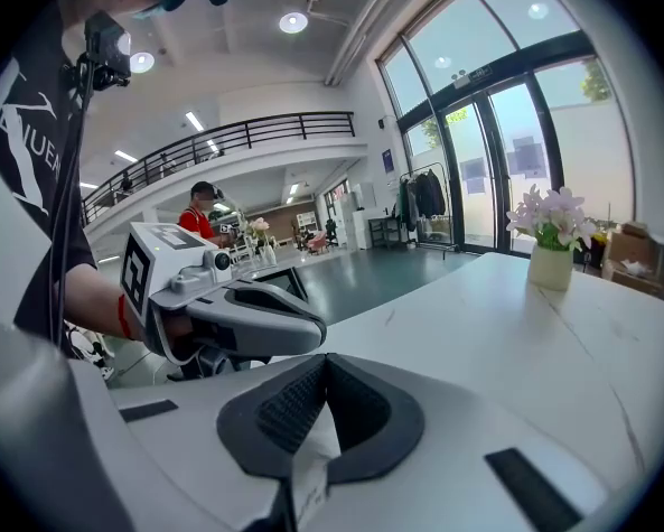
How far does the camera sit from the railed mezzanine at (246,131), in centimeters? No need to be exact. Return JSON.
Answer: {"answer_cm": 307}
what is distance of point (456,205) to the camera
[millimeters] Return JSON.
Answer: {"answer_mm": 2444}
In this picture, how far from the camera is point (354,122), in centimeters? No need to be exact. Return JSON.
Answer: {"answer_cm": 372}
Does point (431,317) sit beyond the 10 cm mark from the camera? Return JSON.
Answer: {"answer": true}
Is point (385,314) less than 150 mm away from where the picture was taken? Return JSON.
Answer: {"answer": false}
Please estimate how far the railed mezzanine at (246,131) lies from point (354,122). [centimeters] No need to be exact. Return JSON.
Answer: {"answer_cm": 271}
